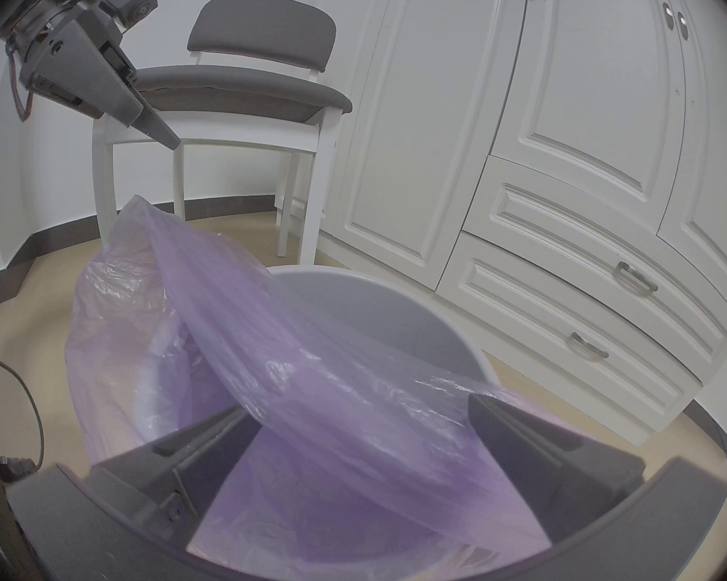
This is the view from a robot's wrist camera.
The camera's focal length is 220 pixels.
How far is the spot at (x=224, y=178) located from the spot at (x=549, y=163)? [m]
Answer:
Somewhere around 1.185m.
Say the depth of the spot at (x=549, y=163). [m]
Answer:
0.336m, roughly.
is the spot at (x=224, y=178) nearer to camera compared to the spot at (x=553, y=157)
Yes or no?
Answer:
no
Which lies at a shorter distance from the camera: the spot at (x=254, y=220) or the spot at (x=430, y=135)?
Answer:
The spot at (x=430, y=135) is closest.
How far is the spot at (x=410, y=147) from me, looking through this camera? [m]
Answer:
0.511m.
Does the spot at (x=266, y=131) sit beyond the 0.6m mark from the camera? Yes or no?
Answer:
no
